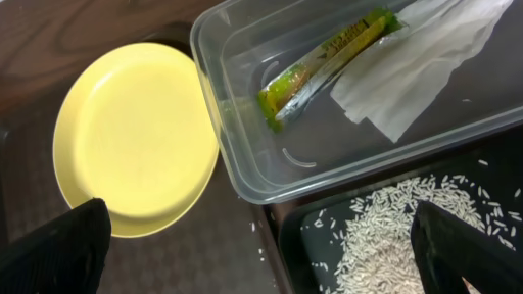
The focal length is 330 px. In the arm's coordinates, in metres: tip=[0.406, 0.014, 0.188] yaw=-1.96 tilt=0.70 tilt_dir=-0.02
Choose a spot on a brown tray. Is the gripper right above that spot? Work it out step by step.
Brown tray: pixel (201, 257)
Where the gripper would land: (324, 199)
Gap right in the picture ≈ -0.110 m
Gap up in the picture ≈ -0.053 m
Picture right, in the arm's axes = (cos(yaw), sin(yaw)) = (cos(-1.96), sin(-1.96)) = (-0.379, -0.925)
Picture up, in the arm's axes = (-sin(yaw), cos(yaw)) = (0.925, -0.379)
Move = gap right × picture right + gap up × picture up = -0.110 × (-0.379, -0.925) + (-0.053) × (0.925, -0.379) = (-0.007, 0.122) m
New position = tip + move = (0.406, 0.014) + (-0.007, 0.122) = (0.399, 0.136) m
Distance to move = √((-0.007)² + 0.122²) = 0.122 m
Lined up (within 0.02 m)? 0.122 ≥ 0.02, so no
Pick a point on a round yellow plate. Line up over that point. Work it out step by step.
Round yellow plate: pixel (135, 146)
Where the gripper would land: (324, 199)
Gap right in the picture ≈ -0.185 m
Gap up in the picture ≈ 0.047 m
Picture right, in the arm's axes = (cos(yaw), sin(yaw)) = (cos(-1.96), sin(-1.96)) = (-0.379, -0.925)
Picture up, in the arm's axes = (-sin(yaw), cos(yaw)) = (0.925, -0.379)
Move = gap right × picture right + gap up × picture up = -0.185 × (-0.379, -0.925) + 0.047 × (0.925, -0.379) = (0.114, 0.153) m
New position = tip + move = (0.406, 0.014) + (0.114, 0.153) = (0.520, 0.167) m
Distance to move = √(0.114² + 0.153²) = 0.191 m
Lined up before the move (within 0.02 m)? 0.191 ≥ 0.02, so no
